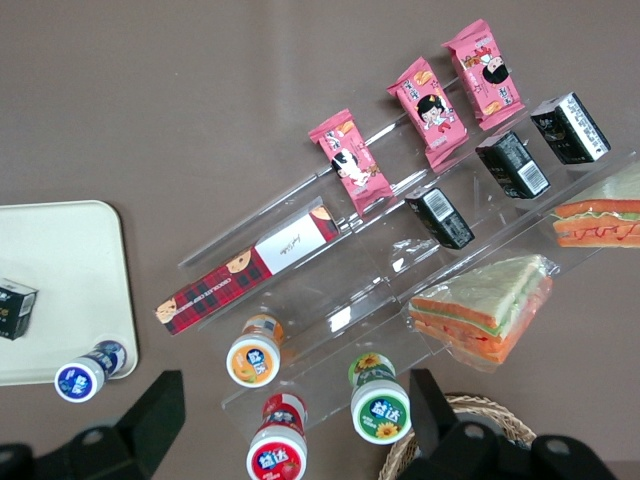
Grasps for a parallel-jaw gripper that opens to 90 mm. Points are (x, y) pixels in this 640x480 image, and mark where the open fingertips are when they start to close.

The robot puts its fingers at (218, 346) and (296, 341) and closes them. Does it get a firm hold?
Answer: Yes

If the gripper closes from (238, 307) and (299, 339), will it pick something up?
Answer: No

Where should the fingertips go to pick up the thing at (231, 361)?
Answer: [[225, 338], [289, 363]]

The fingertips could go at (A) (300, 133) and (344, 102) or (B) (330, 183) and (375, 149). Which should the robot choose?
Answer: B

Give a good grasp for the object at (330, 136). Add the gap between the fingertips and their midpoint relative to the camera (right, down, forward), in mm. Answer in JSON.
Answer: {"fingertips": [[329, 178], [373, 149]], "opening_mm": 70, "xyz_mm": [35, -101, 507]}

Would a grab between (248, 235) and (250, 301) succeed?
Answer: No

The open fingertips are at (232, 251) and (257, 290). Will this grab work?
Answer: Yes

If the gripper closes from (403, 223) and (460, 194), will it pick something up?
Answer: Yes

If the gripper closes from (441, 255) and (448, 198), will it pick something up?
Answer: No

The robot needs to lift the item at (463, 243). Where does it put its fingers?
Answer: [[418, 230], [456, 202]]

